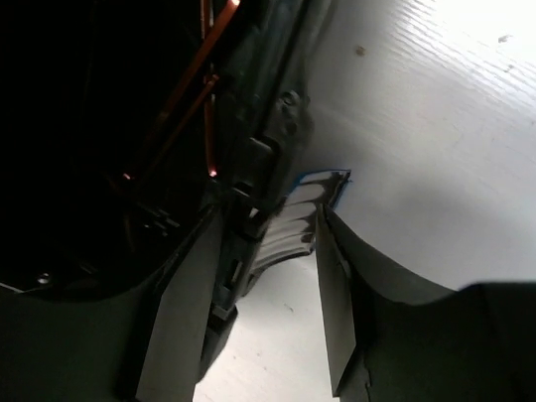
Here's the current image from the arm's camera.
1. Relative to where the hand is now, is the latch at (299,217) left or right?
Right
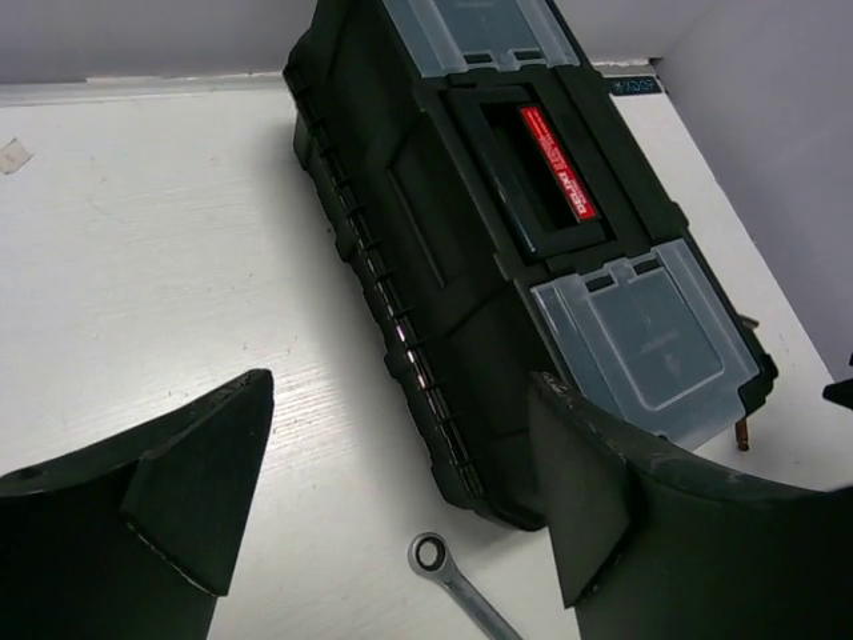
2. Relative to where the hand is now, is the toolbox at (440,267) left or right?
Right
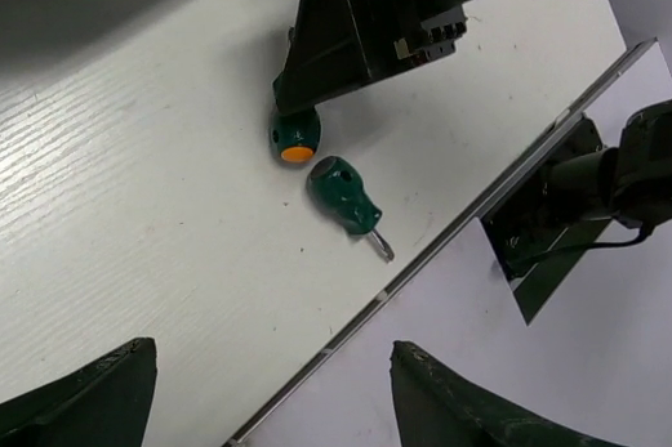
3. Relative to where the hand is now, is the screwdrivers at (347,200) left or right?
Right
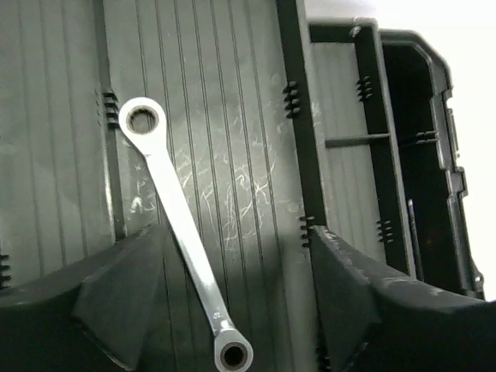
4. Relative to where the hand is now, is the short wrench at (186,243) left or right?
Left
